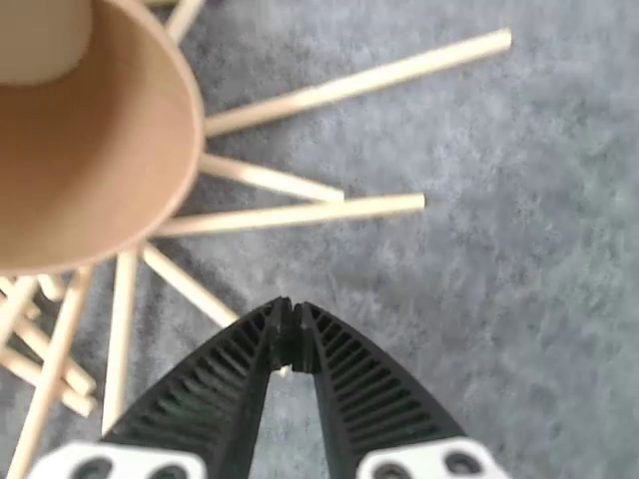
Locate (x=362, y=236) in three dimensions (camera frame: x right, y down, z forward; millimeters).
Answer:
(12, -1, 154)

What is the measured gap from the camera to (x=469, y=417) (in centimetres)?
14.3

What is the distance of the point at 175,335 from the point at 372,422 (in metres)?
0.089

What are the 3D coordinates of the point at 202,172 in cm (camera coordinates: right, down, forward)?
(-4.5, -2.4, 16.0)

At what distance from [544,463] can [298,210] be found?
112 millimetres

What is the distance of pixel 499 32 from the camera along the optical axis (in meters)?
0.162

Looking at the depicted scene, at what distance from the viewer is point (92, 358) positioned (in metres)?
0.152

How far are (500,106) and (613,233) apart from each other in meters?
0.057

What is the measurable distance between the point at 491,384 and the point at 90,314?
13.5 cm

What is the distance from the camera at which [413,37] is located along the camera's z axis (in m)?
0.163

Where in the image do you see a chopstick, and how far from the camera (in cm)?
(291, 214), 15.3 cm

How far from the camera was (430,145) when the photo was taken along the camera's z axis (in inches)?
6.19

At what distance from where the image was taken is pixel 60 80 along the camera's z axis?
6.54 inches

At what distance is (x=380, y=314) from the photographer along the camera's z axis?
14.9 centimetres

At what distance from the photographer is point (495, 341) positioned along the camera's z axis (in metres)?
0.147

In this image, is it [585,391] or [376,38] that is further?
[376,38]
